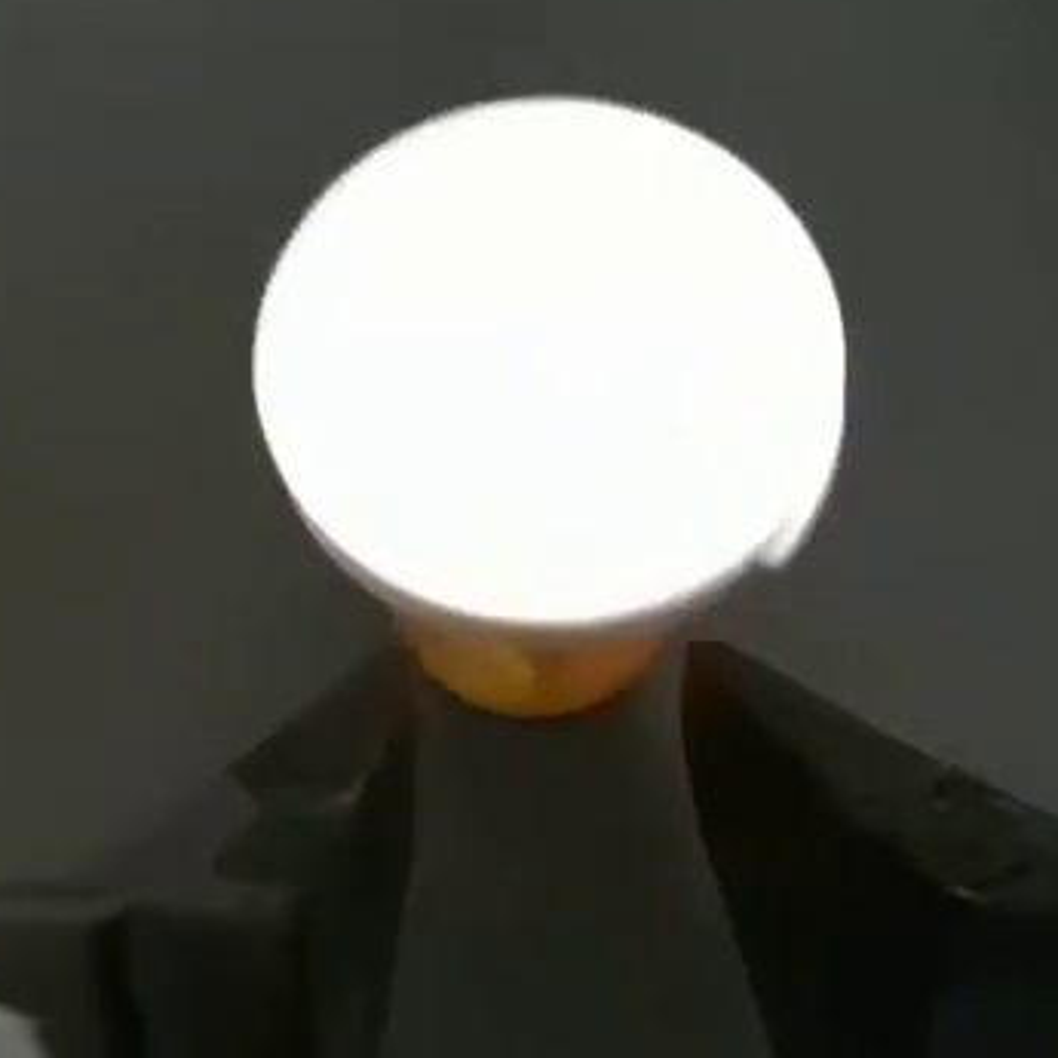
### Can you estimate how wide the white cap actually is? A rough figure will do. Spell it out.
Forty-five millimetres.

